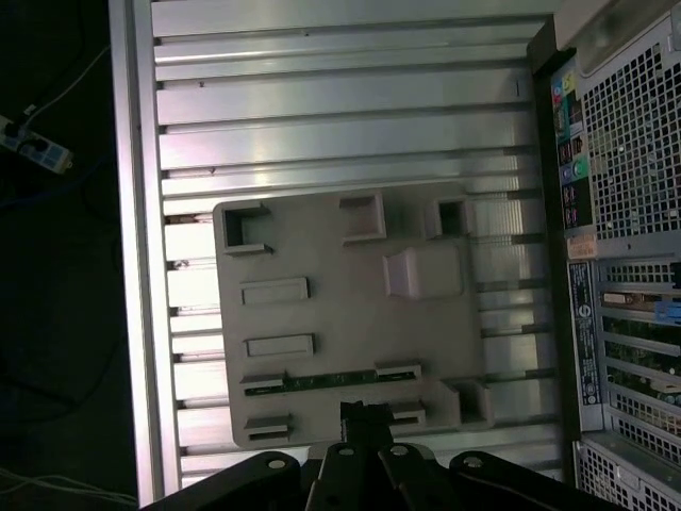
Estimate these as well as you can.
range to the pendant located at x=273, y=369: not in this picture
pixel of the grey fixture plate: x=320, y=257
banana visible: N
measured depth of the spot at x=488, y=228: 36.9 cm
